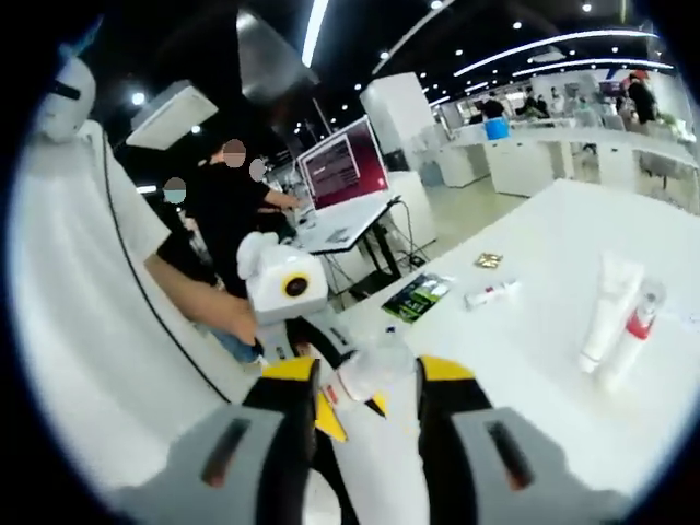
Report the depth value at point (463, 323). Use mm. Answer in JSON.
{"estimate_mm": 388}
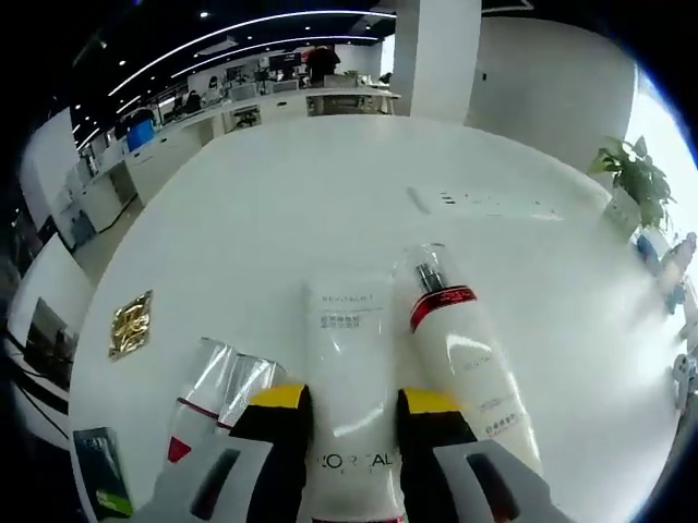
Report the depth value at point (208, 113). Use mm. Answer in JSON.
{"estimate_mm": 1400}
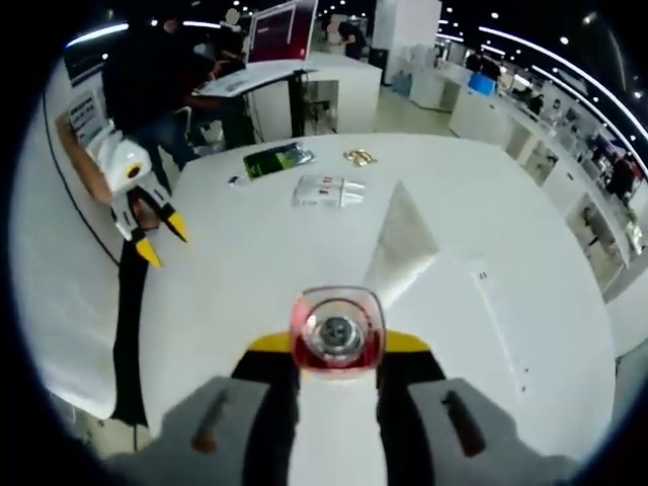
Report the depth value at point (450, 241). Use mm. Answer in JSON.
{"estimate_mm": 342}
